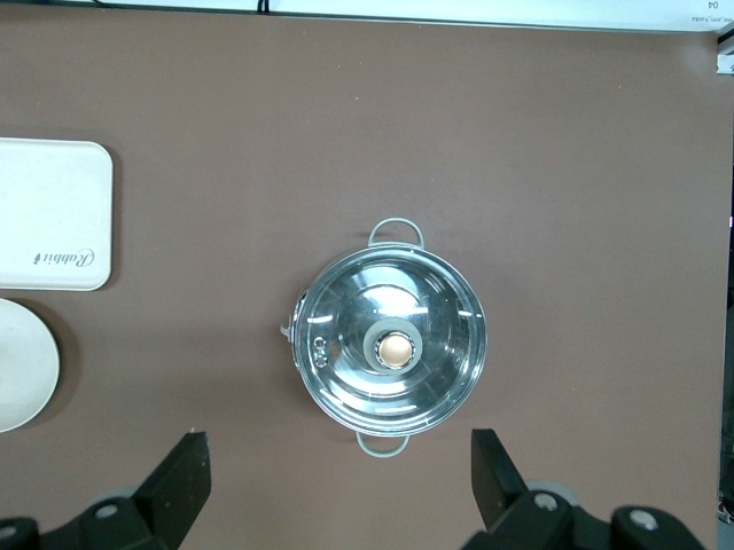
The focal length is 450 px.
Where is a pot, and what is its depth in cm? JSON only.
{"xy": [385, 332], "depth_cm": 51.3}
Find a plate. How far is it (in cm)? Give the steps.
Position in the image: (29, 354)
Opposite edges: (29, 311), (29, 419)
Apparent span = 419 - 311 = 108 px
True span ≈ 16.0 cm
Distance from the camera = focal length × true span / apparent span = 450 × 16.0 / 108 = 66.7 cm
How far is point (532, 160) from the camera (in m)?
0.687
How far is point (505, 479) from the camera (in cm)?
11.6
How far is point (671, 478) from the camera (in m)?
0.718
